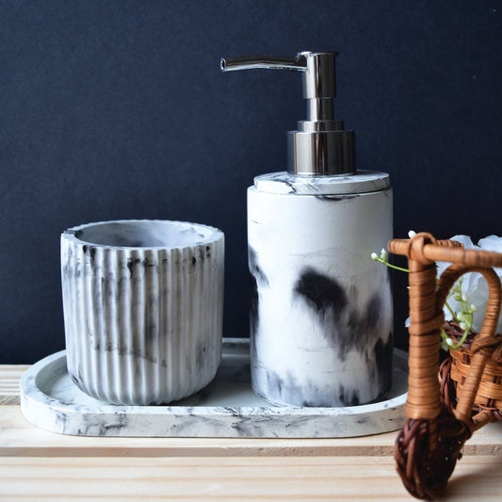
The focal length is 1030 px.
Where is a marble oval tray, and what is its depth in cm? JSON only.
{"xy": [202, 406], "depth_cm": 54.9}
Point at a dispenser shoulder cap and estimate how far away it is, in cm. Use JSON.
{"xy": [323, 183], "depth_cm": 51.8}
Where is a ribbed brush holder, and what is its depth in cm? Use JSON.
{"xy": [142, 309], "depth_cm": 52.3}
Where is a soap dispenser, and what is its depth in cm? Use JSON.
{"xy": [317, 258], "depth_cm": 52.1}
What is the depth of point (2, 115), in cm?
61.8
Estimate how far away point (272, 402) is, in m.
0.550
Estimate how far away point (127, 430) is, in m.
0.522
